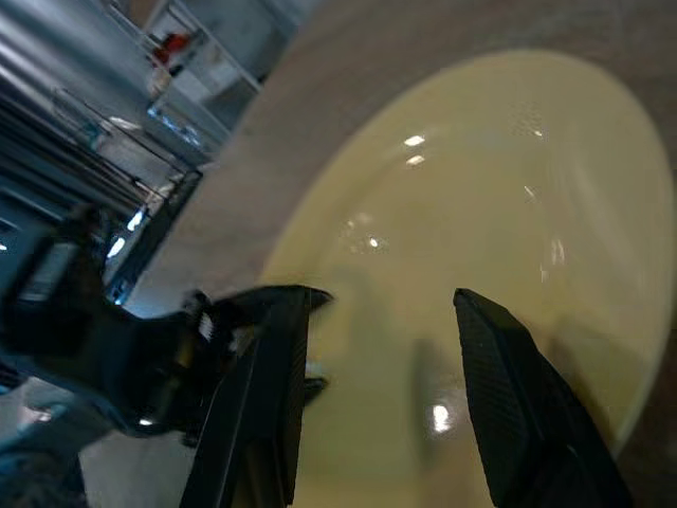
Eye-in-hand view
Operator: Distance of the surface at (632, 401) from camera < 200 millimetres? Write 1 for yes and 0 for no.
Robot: 1
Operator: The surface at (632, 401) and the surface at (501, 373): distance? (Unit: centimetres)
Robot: 3.2
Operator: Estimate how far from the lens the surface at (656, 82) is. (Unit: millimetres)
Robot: 149
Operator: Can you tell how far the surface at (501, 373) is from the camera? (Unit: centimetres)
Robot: 7.6
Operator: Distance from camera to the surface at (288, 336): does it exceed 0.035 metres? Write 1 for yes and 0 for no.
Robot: 1
